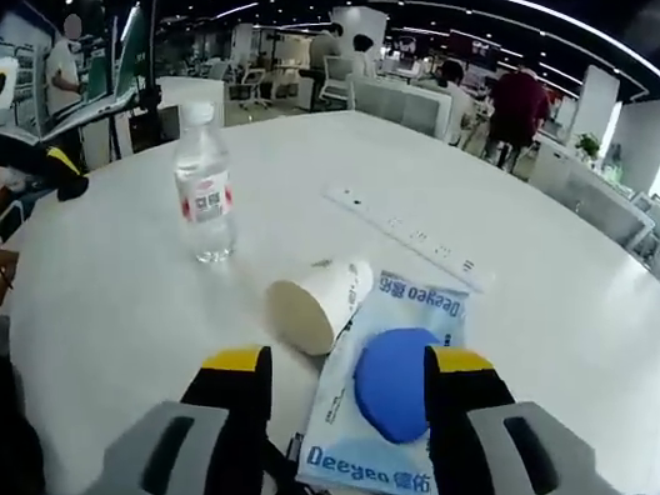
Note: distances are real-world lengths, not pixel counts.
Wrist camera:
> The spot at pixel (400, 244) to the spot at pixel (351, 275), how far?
16.1 cm
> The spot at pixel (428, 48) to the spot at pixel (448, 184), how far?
331.0 cm
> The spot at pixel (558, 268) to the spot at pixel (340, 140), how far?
61.1 cm
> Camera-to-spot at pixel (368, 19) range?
376.6 cm
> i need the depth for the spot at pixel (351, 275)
22.6 cm
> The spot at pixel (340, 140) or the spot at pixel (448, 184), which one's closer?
the spot at pixel (448, 184)
